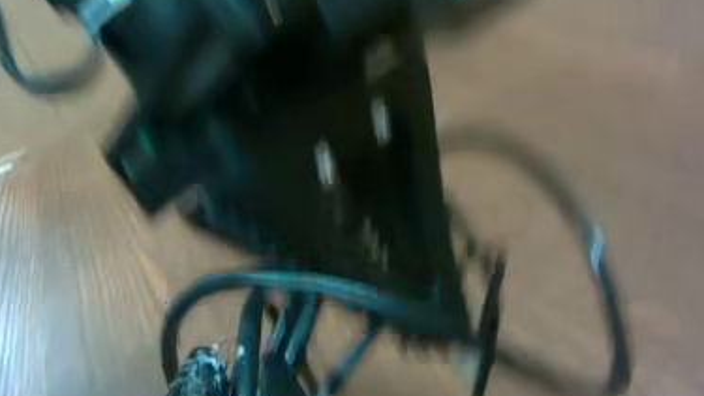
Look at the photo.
Operator: How far does point (278, 383) sit from point (239, 186)? Measure in cm. Number only.
Robot: 6.4
Operator: How far back from the lens is point (256, 220)? Measure in cm. Number only.
Robot: 14.7
Operator: Which lies at a shorter distance from the camera: point (239, 186) or point (23, 162)?
Robot: point (239, 186)
Operator: For point (385, 17) and point (678, 218), which is farther from the camera?
Robot: point (678, 218)
Operator: As seen in the photo, which lies farther from the camera: point (402, 23) or point (278, 383)?
Robot: point (402, 23)
